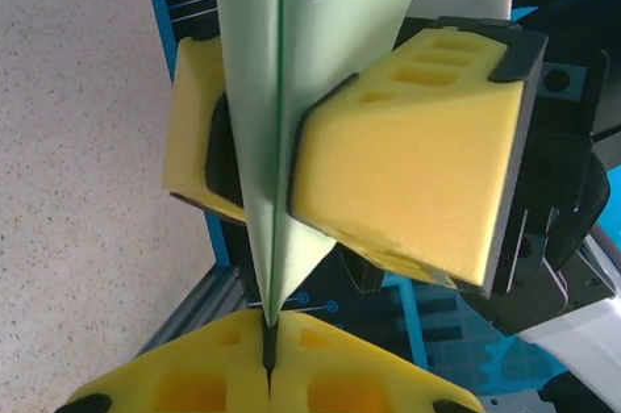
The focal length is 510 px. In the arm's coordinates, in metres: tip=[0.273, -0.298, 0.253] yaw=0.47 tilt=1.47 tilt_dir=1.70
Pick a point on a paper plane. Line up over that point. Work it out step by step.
Paper plane: pixel (278, 34)
Spot straight below the gripper: left of the picture
Gap right in the picture ≈ -0.045 m, ignoring height (the point only appears right of the landing spot because of the viewpoint)
Gap up in the picture ≈ 0.025 m
Picture right, in the arm's axes = (cos(yaw), sin(yaw)) = (cos(0.47), sin(0.47)) = (0.892, 0.453)
Picture up, in the arm's axes = (-sin(yaw), cos(yaw)) = (-0.453, 0.892)
Move = gap right * picture right + gap up * picture up = -0.045 * (0.892, 0.453) + 0.025 * (-0.453, 0.892) = (-0.051, 0.002) m
Goal = tip + move = (0.273, -0.298) + (-0.051, 0.002) = (0.222, -0.296) m
Length of the move = sqrt((-0.051)^2 + 0.002^2) = 0.051 m
Already lined up (within 0.02 m)? 0.051 >= 0.02, so no
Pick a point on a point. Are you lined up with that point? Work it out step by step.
Point: pixel (273, 300)
Spot straight below the gripper: left of the picture
Gap right in the picture ≈ -0.014 m, ignoring height (the point only appears right of the landing spot because of the viewpoint)
Gap up in the picture ≈ 0.001 m
Picture right, in the arm's axes = (cos(yaw), sin(yaw)) = (cos(0.47), sin(0.47)) = (0.892, 0.453)
Picture up, in the arm's axes = (-sin(yaw), cos(yaw)) = (-0.453, 0.892)
Move = gap right * picture right + gap up * picture up = -0.014 * (0.892, 0.453) + 0.001 * (-0.453, 0.892) = (-0.013, -0.005) m
Goal = tip + move = (0.273, -0.298) + (-0.013, -0.005) = (0.260, -0.303) m
Length of the move = sqrt((-0.013)^2 + (-0.005)^2) = 0.014 m
Lined up (within 0.02 m)? 0.014 < 0.02, so yes
